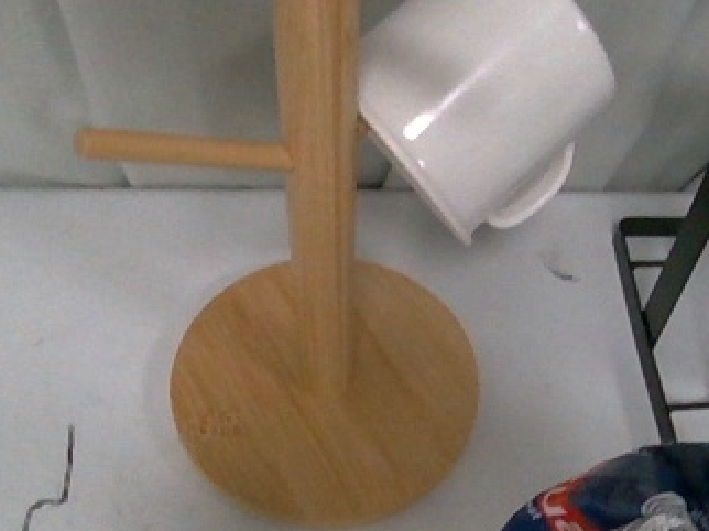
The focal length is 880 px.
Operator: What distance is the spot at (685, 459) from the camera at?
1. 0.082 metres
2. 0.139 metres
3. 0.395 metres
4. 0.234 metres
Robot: 2
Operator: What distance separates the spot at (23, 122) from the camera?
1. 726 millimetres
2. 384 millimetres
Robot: 2
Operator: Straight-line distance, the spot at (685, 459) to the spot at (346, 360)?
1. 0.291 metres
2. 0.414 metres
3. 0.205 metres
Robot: 3
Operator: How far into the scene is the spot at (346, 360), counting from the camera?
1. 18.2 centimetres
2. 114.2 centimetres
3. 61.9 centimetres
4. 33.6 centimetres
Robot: 4
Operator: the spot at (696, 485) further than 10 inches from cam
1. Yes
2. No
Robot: 2
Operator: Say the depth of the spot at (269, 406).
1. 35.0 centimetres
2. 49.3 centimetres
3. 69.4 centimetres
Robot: 1
